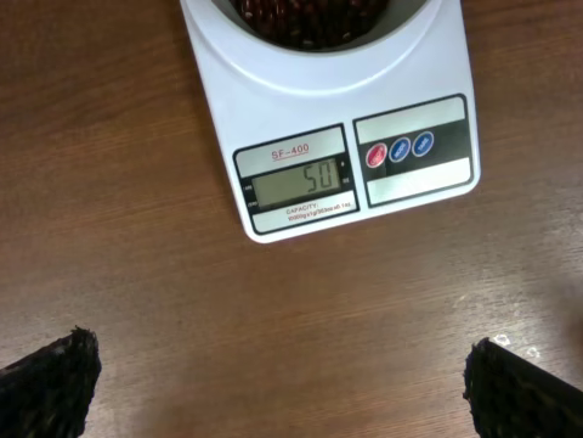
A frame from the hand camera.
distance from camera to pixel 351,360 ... 286 mm
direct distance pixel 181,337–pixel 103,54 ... 194 mm
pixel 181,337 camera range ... 280 mm
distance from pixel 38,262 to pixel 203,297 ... 115 mm
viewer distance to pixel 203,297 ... 275 mm
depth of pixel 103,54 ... 244 mm
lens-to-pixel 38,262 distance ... 267 mm
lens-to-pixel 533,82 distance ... 253 mm
